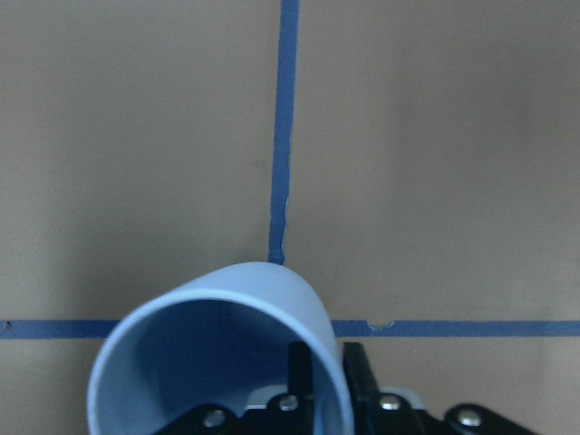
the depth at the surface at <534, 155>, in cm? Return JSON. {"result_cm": 24.9}
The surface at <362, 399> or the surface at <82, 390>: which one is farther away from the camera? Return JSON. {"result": "surface at <82, 390>"}
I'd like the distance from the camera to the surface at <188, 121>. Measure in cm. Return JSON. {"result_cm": 22.2}
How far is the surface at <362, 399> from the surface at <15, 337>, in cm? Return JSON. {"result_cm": 19.2}
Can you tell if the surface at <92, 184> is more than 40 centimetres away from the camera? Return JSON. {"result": false}
